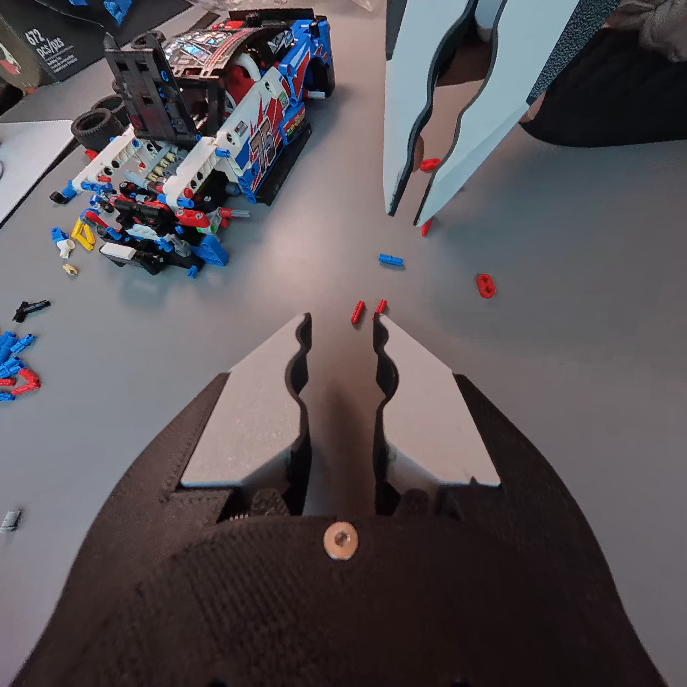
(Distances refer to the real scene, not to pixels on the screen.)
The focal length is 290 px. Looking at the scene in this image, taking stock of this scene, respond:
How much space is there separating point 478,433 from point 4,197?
45.0 cm

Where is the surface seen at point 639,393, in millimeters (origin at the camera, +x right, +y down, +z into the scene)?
(145, 24, 141)

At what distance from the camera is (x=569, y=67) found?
0.733ft

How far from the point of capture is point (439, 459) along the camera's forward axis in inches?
2.68

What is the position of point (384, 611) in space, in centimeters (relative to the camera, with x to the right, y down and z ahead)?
(0.6, 3.9, 4.2)

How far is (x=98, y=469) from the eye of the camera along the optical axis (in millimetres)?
161

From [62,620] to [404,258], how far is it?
19.8cm

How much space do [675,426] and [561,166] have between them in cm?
18.3

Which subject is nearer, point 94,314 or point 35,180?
point 94,314

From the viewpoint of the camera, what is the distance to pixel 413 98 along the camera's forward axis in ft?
0.44

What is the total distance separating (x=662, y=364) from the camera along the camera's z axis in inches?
5.71

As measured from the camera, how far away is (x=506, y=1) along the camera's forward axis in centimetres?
11.3

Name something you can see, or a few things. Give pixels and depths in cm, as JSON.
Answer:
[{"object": "grey table", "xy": [557, 371], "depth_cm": 15.1}, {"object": "red two-hole link", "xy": [485, 285], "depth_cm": 17.2}]

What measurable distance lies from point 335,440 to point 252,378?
7.6 cm

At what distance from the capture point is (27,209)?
27.4 centimetres

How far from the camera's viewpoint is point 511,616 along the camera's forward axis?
0.04 metres

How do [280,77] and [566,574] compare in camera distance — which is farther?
[280,77]

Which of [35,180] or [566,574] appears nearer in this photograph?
[566,574]
